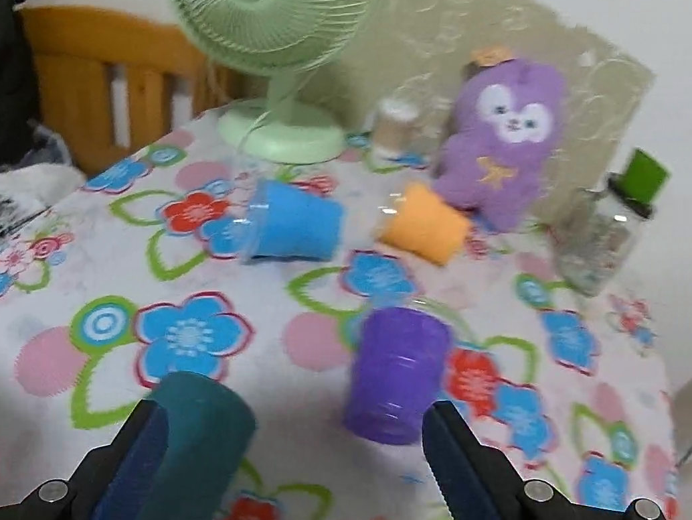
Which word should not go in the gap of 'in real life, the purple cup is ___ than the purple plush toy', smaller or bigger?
bigger
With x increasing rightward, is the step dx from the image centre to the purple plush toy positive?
yes
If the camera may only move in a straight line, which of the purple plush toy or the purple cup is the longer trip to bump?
the purple plush toy
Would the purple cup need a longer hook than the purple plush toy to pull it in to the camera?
no
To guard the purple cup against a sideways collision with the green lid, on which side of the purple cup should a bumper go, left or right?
right
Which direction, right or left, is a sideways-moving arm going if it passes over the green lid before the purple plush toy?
left
